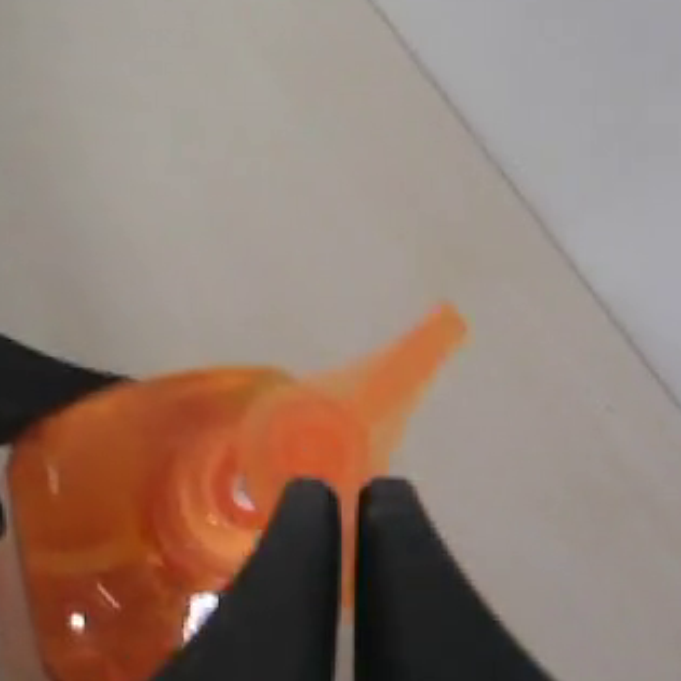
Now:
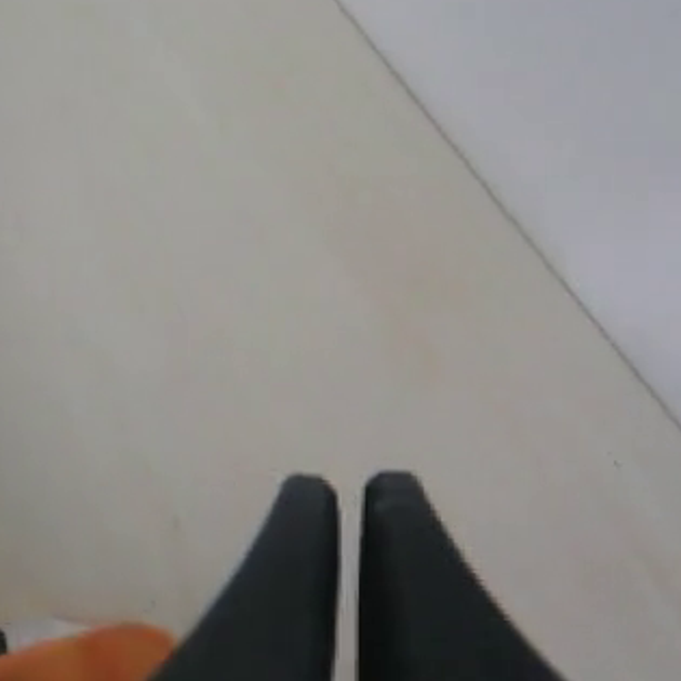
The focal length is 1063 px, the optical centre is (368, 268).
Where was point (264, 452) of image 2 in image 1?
[320, 364]
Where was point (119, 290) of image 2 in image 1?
[207, 234]
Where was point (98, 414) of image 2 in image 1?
[190, 324]
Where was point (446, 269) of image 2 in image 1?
[470, 239]
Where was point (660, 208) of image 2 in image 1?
[646, 191]
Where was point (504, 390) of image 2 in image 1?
[513, 334]
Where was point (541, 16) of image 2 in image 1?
[560, 35]
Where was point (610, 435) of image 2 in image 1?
[597, 375]
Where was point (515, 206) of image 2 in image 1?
[530, 192]
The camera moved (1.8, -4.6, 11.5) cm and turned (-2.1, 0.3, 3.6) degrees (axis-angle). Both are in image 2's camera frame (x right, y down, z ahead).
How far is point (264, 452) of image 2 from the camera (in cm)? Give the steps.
In image 1: (320, 364)
Lens distortion: small
Corrected for the turn = (320, 364) rotated by (2.1, -0.3, -3.6) degrees = (319, 328)
Parallax in y = 328 - 452 = -124 px
Pixels from centre = 328 - 268 = 60 px
Depth = (focal length × move down - pixels from centre × move ahead) / parallax = (1063 × (-4.6) - 60 × 11.5) / (-124) = (-4889.8 - 690) / (-124) = -5579.8 / (-124) = 45.0 cm
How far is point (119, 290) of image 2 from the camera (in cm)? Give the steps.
In image 1: (207, 234)
Lens distortion: small
Corrected for the turn = (207, 234) rotated by (2.1, -0.3, -3.6) degrees = (198, 205)
Parallax in y = 205 - 290 = -85 px
Pixels from centre = 205 - 268 = -63 px
Depth = (focal length × move down - pixels from centre × move ahead) / parallax = (1063 × (-4.6) - (-63) × 11.5) / (-85) = (-4889.8 - (-724.5)) / (-85) = -4165.3 / (-85) = 49.0 cm
